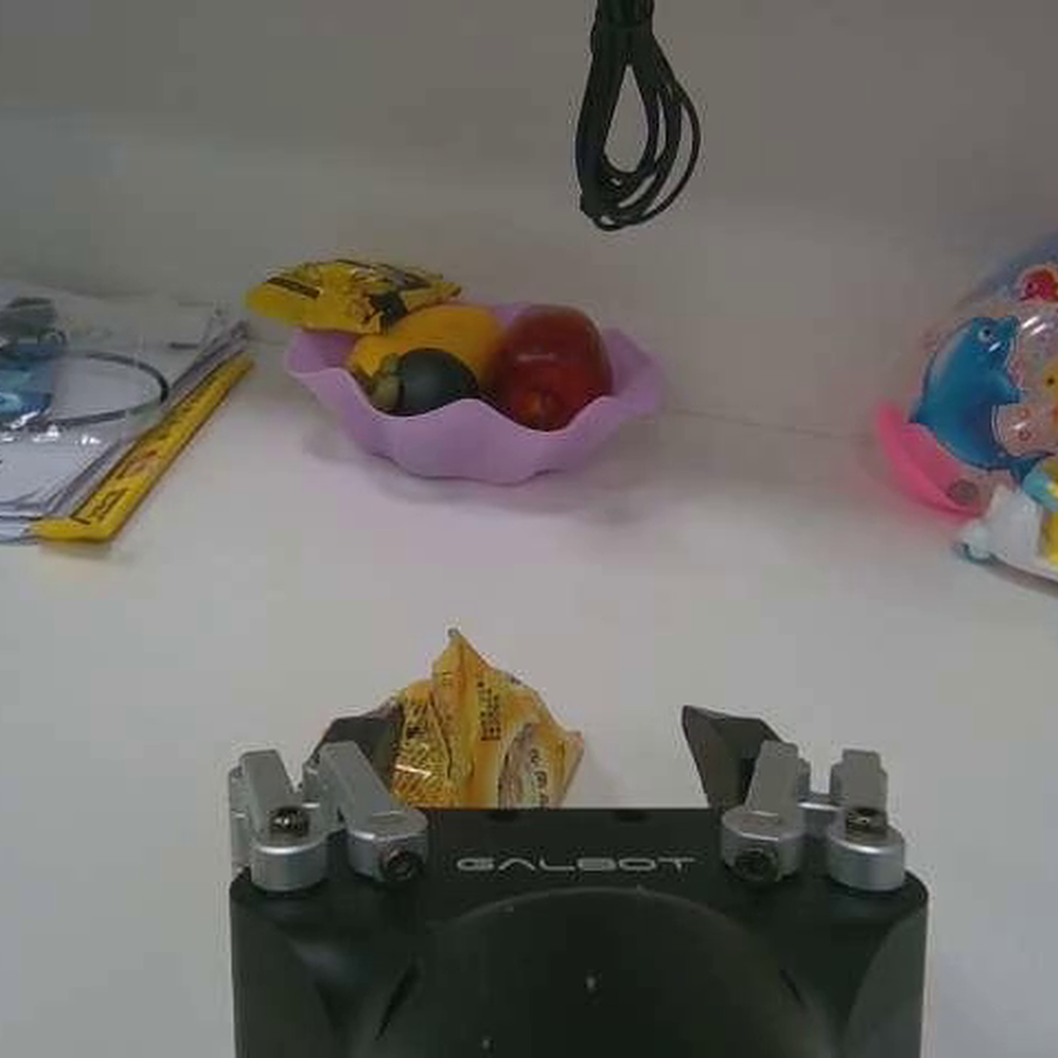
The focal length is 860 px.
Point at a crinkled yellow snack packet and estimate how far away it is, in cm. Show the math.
Position in the image: (325, 296)
Endpoints: (260, 285), (431, 304)
Span in pixels = sqrt((431 - 260)**2 + (304 - 285)**2) = 172 px
True span ~ 10.1 cm
Distance from the camera = focal length * true span / span in pixels = 860 * 10.1 / 172 = 50.5 cm
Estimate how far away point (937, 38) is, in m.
0.466
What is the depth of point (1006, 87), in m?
0.470
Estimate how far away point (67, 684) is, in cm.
29.8
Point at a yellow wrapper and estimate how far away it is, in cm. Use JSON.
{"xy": [481, 739], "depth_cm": 22.6}
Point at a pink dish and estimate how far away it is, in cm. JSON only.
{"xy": [461, 439], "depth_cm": 42.6}
